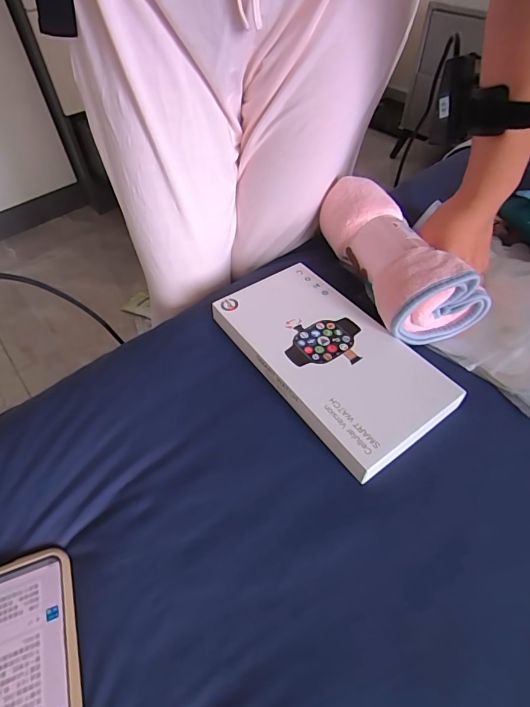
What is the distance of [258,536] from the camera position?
284mm

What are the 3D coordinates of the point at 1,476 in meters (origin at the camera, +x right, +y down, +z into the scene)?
(-0.205, 0.094, 0.314)

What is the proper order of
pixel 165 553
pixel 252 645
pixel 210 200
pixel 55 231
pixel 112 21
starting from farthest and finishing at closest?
pixel 55 231, pixel 210 200, pixel 112 21, pixel 165 553, pixel 252 645

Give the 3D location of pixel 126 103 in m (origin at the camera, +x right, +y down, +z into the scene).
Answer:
(-0.127, -0.228, 0.348)

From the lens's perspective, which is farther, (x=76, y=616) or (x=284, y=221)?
(x=284, y=221)

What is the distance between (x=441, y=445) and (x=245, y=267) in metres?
0.287

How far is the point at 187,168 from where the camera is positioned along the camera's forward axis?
38.2 cm

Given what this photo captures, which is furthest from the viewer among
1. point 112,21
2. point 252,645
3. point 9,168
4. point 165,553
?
point 9,168

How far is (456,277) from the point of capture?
32.6 cm

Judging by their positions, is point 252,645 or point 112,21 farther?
point 112,21

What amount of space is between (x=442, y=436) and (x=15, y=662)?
32.8 centimetres

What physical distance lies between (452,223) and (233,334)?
9.25 inches

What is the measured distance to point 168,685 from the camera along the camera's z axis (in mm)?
237

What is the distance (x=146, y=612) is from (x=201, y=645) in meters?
0.039

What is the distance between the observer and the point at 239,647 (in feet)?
0.804

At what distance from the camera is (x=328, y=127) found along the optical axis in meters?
0.376

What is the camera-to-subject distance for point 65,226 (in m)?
1.215

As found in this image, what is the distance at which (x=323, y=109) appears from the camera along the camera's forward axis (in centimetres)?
36.2

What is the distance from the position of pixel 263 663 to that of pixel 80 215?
133.3cm

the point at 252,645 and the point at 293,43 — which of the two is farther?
the point at 293,43

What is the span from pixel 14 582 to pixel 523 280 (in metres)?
0.512

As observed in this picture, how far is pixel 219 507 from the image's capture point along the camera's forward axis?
0.961 feet

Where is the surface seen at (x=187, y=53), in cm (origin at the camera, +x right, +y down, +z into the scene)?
(-6.8, -26.5, 33.5)
